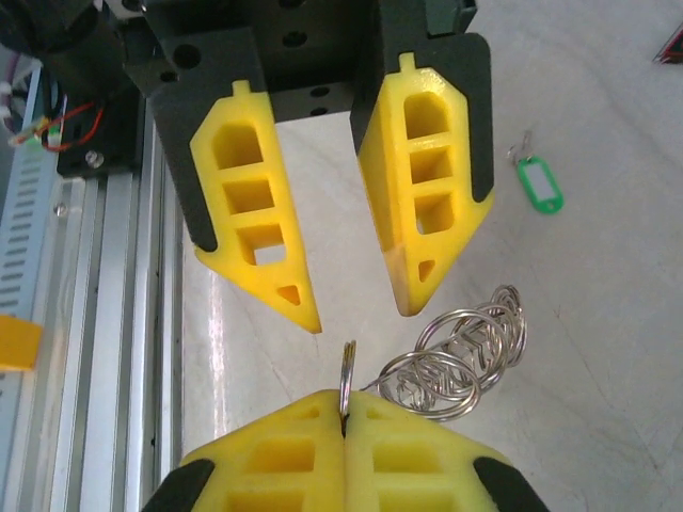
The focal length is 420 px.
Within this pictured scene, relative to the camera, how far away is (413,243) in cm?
10.9

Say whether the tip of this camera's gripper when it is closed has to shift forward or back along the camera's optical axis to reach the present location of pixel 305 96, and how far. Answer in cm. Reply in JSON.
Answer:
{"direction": "forward", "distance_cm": 4.2}

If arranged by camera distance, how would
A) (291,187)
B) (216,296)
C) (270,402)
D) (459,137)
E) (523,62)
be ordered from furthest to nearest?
(523,62) → (291,187) → (216,296) → (270,402) → (459,137)

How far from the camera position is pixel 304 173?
1.098ft

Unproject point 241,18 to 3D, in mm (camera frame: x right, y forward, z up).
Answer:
(-22, 97, 56)

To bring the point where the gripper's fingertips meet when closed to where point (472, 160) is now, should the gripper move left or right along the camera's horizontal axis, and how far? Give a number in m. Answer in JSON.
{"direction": "right", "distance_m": 0.033}

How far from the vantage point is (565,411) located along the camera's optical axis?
0.25m

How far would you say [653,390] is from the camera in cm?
25.2

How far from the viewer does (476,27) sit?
37.7 cm

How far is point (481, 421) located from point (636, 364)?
104 mm

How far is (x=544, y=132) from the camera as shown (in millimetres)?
328

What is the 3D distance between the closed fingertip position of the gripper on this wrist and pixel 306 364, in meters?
0.19

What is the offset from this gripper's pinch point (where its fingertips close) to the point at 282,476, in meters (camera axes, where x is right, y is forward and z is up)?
(-0.009, -0.033, 0.004)

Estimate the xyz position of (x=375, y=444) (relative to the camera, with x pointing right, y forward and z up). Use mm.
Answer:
(6, 69, -31)

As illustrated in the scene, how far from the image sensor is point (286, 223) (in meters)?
0.10

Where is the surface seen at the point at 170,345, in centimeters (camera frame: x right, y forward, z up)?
(-11.6, 29.3, -6.1)

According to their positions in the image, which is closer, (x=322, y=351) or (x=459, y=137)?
(x=459, y=137)

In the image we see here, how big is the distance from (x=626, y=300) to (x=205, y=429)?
28.8cm

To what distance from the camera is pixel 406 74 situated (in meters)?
0.10

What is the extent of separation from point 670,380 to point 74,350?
1.291 ft

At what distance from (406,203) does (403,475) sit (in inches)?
2.57

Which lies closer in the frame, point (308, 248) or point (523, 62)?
point (308, 248)

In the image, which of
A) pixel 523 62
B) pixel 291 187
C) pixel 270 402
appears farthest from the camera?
pixel 523 62

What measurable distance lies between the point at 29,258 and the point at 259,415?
0.23 meters

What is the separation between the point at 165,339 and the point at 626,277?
1.047 ft

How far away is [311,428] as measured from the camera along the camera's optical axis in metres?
0.07

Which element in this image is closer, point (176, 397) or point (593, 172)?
point (176, 397)
